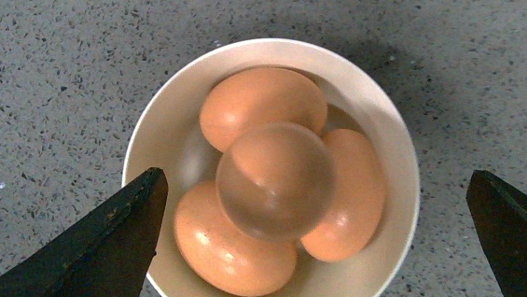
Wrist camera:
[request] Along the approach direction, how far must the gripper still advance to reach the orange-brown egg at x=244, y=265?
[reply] 16 millimeters or so.
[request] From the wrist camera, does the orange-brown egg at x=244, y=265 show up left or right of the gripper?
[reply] Left.
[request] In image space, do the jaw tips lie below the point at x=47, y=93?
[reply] Yes.
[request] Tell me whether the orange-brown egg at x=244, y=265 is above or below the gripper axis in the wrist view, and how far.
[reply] 60 millimeters down relative to the gripper axis.
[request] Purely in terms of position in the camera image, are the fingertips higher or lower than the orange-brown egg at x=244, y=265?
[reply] The fingertips are higher in the camera image.
